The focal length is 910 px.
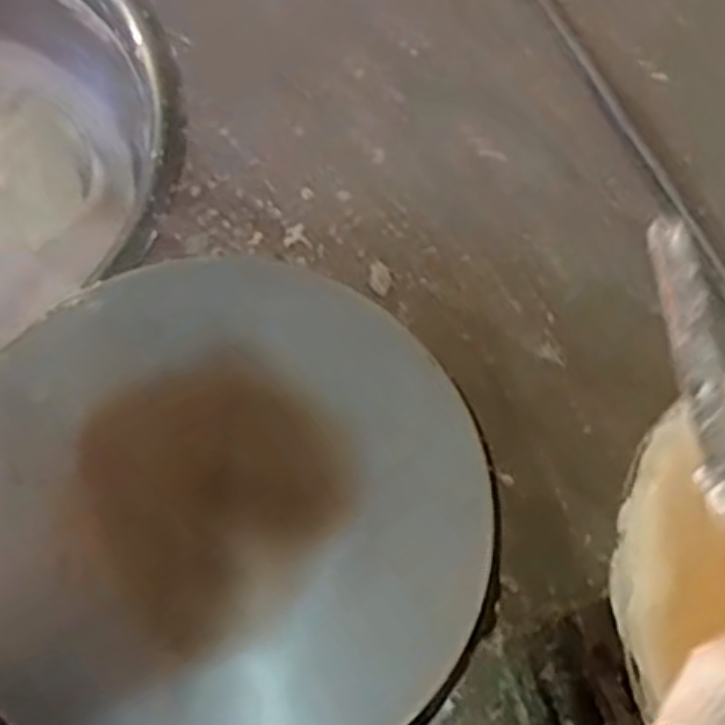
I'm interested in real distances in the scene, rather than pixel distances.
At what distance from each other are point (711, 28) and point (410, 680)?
1.79 meters

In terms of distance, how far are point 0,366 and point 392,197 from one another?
3.868 feet

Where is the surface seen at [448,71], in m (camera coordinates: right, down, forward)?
(0.173, -0.585, 1.873)

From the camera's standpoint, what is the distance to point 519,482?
1551 mm

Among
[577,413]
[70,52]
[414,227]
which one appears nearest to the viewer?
[70,52]

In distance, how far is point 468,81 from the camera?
6.156 ft

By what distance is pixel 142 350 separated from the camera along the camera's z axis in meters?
0.69

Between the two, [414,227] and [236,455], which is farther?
[414,227]

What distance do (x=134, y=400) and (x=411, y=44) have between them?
1.42m

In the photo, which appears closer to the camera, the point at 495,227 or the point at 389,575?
the point at 389,575

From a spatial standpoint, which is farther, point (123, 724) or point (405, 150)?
point (405, 150)

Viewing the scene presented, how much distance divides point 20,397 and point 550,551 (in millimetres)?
1025

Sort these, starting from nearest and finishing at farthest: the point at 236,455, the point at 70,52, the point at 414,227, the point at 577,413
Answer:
the point at 236,455 < the point at 70,52 < the point at 577,413 < the point at 414,227

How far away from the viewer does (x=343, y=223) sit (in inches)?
68.29

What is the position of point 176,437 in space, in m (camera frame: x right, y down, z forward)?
(-0.139, 0.056, 0.675)

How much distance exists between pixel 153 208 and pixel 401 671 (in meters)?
0.45

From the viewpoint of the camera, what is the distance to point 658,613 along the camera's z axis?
25.08 inches

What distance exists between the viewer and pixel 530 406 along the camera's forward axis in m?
1.59

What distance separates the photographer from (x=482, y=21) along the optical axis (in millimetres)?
1911

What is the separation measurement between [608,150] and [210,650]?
1.50 m

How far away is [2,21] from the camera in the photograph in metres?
1.03

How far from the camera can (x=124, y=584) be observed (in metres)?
0.64

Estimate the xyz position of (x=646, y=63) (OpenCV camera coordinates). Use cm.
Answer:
(58.3, -61.1, 191.0)
